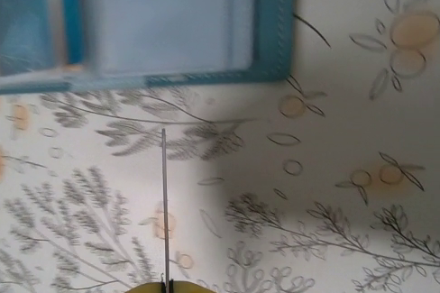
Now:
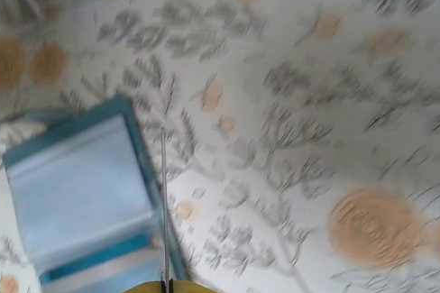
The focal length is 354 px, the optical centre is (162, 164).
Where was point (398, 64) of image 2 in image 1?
out of view
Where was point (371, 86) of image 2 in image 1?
out of view
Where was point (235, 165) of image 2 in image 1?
out of view
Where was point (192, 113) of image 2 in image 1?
out of view
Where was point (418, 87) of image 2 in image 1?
out of view
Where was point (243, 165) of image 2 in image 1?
out of view
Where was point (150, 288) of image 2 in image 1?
on the gripper
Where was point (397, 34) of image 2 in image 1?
out of view
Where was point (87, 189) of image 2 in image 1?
out of view
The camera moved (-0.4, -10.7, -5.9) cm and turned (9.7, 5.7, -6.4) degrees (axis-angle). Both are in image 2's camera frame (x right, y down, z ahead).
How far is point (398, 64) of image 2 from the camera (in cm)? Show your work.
In image 1: out of view, so can't triangulate
Depth by eye ≈ 16.9 cm
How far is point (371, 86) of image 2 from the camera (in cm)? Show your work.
In image 1: out of view, so can't triangulate
Depth by eye ≈ 17.3 cm
